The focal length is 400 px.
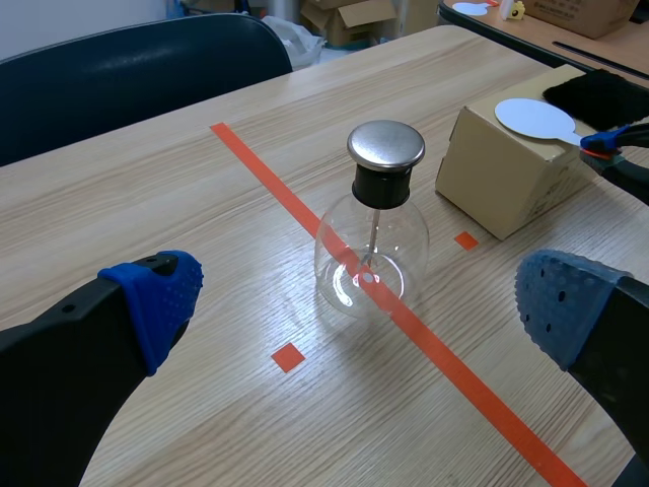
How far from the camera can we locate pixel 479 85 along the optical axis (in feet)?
2.006

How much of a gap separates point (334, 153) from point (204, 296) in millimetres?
241

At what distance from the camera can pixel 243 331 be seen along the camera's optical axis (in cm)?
33.5

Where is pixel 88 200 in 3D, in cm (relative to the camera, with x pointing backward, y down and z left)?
(-42.7, -5.5, 25.8)

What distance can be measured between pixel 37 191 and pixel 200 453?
34.8 cm

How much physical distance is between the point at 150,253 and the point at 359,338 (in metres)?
0.216

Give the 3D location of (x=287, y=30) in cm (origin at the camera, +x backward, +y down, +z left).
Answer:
(-203.0, -113.1, 20.6)

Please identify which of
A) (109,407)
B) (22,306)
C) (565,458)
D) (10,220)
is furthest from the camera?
(10,220)

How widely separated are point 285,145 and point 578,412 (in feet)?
1.326

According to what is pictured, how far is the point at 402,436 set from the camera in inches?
11.26

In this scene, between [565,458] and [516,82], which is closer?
[565,458]

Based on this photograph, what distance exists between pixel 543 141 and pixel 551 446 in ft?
0.807

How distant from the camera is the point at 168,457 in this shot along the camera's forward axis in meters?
0.272

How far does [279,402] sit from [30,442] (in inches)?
9.78

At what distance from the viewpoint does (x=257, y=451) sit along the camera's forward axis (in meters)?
0.276

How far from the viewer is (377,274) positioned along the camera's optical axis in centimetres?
30.9

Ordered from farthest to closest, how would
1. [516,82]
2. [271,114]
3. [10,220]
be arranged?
[516,82], [271,114], [10,220]

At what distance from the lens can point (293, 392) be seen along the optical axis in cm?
30.3

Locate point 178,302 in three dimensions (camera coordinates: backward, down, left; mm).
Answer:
(-100, 13, 37)

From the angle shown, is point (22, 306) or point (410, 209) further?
point (22, 306)

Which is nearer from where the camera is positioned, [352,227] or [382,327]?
[352,227]

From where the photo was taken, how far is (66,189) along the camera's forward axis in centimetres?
43.7

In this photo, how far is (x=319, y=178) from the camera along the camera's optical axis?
46.0 cm
